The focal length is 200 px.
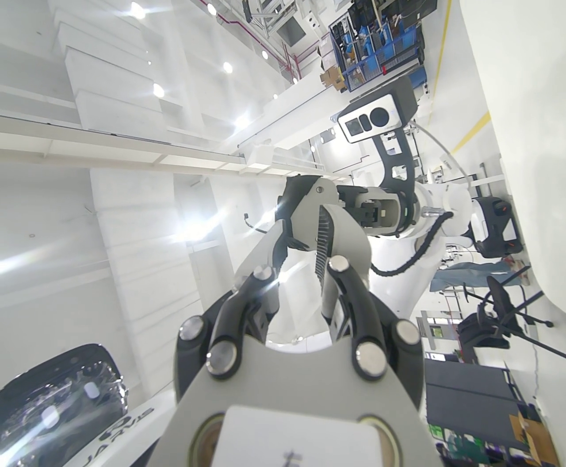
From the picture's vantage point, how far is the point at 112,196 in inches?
142.81

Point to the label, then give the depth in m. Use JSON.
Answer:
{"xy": [286, 442], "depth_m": 0.044}

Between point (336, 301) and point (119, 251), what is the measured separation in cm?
492.0

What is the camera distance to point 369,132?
7.76 inches

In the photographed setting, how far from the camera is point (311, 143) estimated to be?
7.527 meters

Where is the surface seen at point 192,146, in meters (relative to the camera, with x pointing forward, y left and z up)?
(4.215, 2.303, 1.548)

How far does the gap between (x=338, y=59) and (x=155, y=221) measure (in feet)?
16.319

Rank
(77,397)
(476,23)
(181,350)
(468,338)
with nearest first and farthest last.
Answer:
1. (181,350)
2. (476,23)
3. (77,397)
4. (468,338)

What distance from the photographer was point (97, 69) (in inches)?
117.97

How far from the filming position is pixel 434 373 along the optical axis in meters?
3.885

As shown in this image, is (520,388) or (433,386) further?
(433,386)

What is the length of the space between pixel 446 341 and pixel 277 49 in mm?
9127

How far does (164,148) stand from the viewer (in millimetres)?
3623

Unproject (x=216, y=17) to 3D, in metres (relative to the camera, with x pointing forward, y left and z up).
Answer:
(4.960, 2.109, 5.048)

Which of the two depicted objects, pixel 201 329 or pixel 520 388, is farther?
pixel 520 388

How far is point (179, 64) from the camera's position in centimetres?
389.7

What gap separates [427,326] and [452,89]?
194.71 inches

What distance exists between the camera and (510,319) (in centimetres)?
183.4
